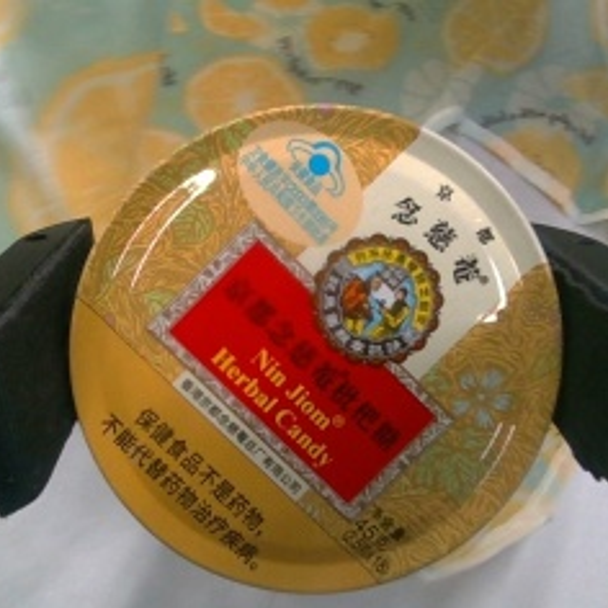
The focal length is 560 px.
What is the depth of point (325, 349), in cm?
7.3
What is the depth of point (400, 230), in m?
0.07
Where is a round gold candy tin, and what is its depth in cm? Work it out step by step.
Location: (315, 320)
Edge pixels: (144, 522), (488, 178)
Size in pixels = √((488 − 144)² + (522 − 178)²) = 486 px
True size ≈ 6.4 cm
Distance from the camera = focal length × true size ÷ size in pixels = 560 × 6.4 ÷ 486 = 7.4 cm
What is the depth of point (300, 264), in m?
0.07
